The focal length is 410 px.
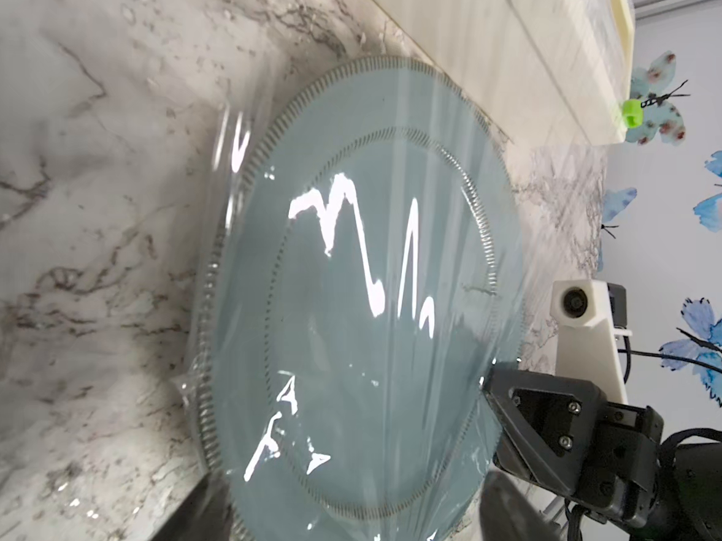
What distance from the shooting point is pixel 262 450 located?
0.145m

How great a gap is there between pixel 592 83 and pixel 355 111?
5.96 inches

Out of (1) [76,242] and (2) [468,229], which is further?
(2) [468,229]

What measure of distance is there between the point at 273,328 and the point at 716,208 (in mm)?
761

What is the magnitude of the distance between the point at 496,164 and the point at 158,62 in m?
0.204

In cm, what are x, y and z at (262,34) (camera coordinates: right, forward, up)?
(-3.6, 14.5, 8.0)

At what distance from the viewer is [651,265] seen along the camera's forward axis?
0.683 meters

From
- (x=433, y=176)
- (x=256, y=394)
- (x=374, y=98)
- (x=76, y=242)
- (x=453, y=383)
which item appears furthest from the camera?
(x=453, y=383)

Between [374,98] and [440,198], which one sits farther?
[440,198]

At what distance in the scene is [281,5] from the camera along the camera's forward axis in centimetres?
15.1

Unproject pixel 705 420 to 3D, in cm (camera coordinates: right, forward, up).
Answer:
(50.3, 62.8, -20.5)

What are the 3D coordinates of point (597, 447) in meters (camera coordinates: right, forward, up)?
(0.135, 0.245, -0.095)

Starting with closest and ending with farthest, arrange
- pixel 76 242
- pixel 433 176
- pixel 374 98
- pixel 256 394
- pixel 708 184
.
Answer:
1. pixel 76 242
2. pixel 256 394
3. pixel 374 98
4. pixel 433 176
5. pixel 708 184

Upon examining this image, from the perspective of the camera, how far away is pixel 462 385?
0.244 m

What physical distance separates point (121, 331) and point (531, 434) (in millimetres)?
217

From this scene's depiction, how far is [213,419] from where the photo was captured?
5.16 inches

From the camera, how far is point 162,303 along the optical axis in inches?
4.95

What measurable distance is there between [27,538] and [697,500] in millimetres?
320

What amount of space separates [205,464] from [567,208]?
482 mm

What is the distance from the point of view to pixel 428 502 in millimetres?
229

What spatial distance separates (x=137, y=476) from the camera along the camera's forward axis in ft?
0.407

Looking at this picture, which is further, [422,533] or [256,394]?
[422,533]

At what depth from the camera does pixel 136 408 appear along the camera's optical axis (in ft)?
0.401
